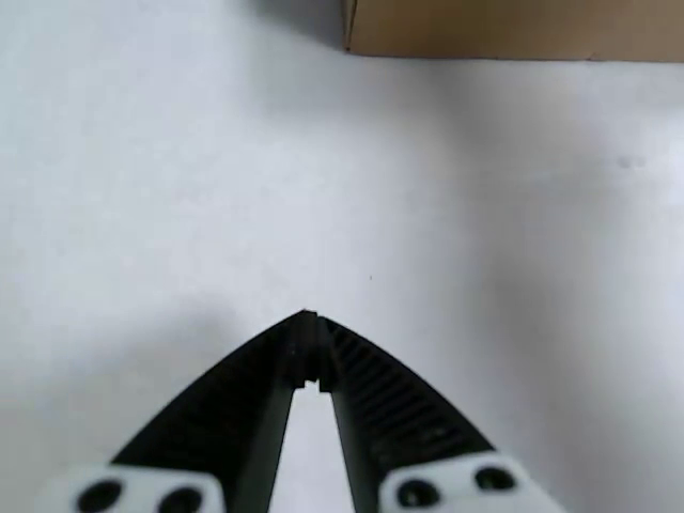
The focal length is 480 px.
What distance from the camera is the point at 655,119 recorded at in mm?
207

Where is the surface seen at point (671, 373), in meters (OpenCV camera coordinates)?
(0.112, 0.040, 0.164)

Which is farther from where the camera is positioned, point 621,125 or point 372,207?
point 621,125

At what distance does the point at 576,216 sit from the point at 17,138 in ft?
0.678

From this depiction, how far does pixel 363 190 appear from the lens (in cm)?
17.9

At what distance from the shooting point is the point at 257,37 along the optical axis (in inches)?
7.89

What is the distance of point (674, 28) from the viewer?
0.195 meters

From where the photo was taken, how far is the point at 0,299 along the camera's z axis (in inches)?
5.90

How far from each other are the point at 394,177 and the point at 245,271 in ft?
0.217

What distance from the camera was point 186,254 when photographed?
162 millimetres

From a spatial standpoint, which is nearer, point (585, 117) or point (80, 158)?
point (80, 158)

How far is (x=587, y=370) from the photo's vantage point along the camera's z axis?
16.2 cm

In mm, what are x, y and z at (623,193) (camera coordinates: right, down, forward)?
(111, -25, 190)

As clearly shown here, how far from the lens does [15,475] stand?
0.434ft

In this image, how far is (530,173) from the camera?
0.622 ft

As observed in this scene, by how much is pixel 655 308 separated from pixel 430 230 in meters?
0.085

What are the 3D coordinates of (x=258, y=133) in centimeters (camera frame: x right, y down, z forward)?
(-3.2, -4.7, 18.3)

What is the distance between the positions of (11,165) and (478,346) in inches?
6.75

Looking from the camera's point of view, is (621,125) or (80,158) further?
(621,125)

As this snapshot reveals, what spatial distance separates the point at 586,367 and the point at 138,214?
6.29 inches

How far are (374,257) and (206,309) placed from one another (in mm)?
59
